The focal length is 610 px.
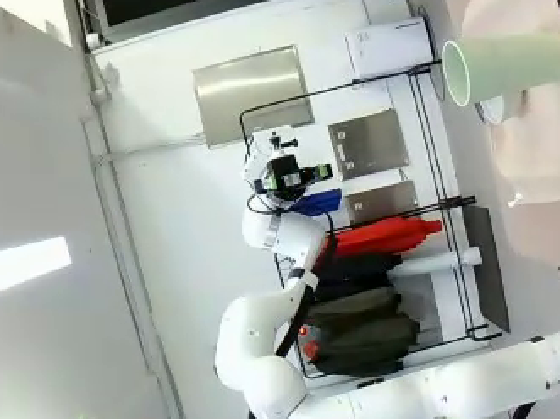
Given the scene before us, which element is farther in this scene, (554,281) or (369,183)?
(369,183)

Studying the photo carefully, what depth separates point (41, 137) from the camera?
3.388 meters

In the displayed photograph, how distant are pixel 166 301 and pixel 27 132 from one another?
1.752 metres

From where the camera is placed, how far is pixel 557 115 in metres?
0.809

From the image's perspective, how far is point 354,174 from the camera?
4436mm

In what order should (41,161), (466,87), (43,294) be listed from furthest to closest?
(41,161) > (43,294) > (466,87)

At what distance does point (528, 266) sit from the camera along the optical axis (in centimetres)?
333.2

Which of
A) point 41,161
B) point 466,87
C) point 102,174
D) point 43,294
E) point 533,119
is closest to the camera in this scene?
point 466,87

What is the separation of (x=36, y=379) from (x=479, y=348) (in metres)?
3.120

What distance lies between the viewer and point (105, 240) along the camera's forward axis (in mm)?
4020

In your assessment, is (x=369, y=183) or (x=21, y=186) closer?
(x=21, y=186)

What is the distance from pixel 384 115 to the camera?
4397mm

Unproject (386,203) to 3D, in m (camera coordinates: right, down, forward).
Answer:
(0.778, -0.050, 4.450)

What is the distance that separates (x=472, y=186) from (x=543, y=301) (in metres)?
1.131

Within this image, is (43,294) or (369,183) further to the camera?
(369,183)

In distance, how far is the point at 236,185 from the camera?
14.422ft

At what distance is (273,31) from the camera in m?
4.325

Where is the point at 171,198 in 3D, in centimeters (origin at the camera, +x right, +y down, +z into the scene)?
(-78.0, -8.5, 439.7)

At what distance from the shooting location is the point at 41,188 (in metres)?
3.235

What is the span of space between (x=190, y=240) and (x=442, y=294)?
6.178 ft

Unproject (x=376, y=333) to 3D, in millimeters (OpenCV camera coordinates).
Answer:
(666, 844, 4114)

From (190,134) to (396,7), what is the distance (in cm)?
177.3

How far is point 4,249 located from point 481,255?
10.248 ft
